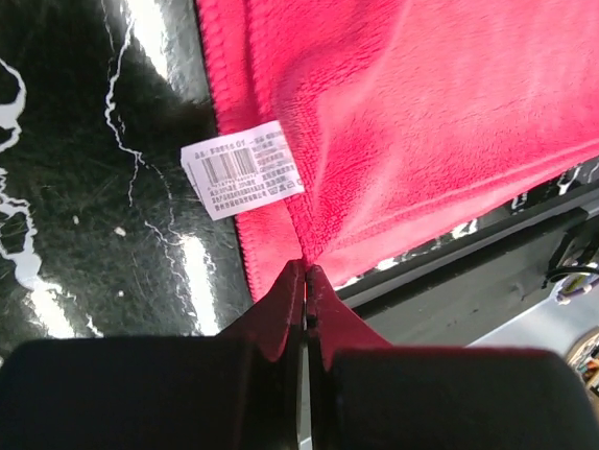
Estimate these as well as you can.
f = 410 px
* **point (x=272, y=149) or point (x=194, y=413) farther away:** point (x=272, y=149)
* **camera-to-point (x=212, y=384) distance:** 0.032 metres
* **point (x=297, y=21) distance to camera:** 0.123 metres
